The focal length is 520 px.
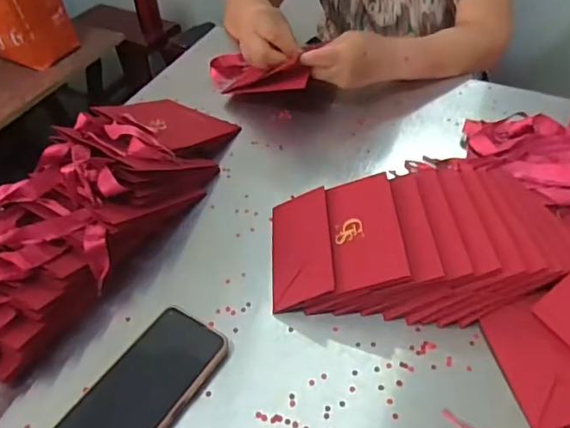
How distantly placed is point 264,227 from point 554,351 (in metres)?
0.314

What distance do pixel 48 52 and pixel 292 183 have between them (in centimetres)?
101.8

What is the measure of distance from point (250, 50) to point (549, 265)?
18.28 inches

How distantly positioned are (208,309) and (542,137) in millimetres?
440

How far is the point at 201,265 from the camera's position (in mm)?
578

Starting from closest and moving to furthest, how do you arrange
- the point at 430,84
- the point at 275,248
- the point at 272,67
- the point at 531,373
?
1. the point at 531,373
2. the point at 275,248
3. the point at 272,67
4. the point at 430,84

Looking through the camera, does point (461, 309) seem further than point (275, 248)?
No

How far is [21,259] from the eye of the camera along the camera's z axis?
0.506 m

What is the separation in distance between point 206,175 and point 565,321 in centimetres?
41.7

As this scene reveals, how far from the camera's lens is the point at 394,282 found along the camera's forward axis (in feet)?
1.635

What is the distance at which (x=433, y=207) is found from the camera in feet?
1.763

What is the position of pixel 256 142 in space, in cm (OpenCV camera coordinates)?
(-3.9, -9.8, 70.6)

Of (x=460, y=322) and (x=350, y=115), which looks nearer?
(x=460, y=322)

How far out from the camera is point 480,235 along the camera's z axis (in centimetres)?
50.7

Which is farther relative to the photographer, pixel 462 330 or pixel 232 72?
pixel 232 72

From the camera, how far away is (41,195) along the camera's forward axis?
567mm

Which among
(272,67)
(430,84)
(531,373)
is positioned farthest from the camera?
(430,84)

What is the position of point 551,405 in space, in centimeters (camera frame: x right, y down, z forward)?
(22.1, 15.8, 44.2)

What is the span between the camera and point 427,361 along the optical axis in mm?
485

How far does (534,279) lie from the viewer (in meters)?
0.479

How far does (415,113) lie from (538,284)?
328 millimetres

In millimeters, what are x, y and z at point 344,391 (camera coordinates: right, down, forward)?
(52, 154, 471)

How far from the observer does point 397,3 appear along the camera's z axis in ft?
3.071
